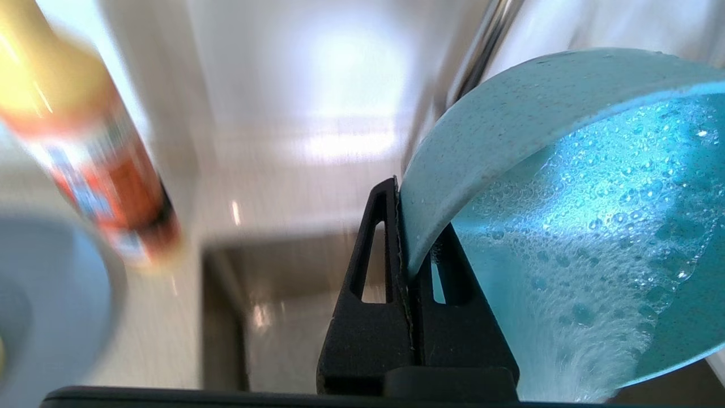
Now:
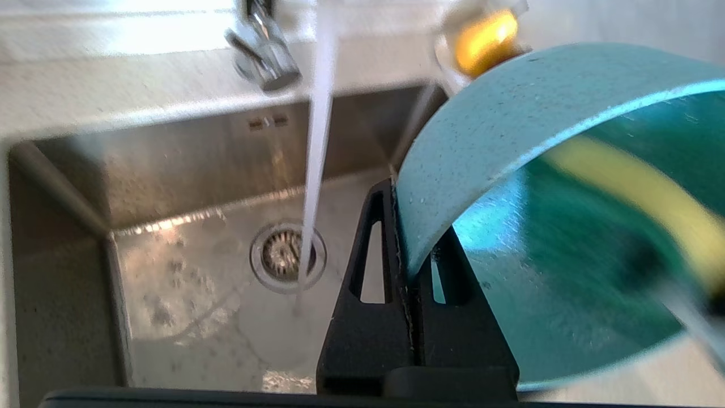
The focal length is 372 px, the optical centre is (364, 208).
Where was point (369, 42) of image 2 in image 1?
hidden
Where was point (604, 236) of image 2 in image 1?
out of view
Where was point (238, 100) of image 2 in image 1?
hidden
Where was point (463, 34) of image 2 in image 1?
hidden
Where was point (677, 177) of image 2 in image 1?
out of view
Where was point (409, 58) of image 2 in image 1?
hidden
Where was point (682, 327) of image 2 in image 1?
out of view
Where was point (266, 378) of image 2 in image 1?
out of view
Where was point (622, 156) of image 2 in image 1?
out of view
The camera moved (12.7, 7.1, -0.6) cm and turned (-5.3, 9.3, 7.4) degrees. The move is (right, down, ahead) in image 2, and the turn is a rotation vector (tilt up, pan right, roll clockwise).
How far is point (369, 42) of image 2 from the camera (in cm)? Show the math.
Same point in image 1: hidden, so can't triangulate
Depth by eye ~ 54.2 cm
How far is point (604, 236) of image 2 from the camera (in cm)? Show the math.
Same point in image 1: out of view, so can't triangulate
Depth by eye ~ 15.7 cm
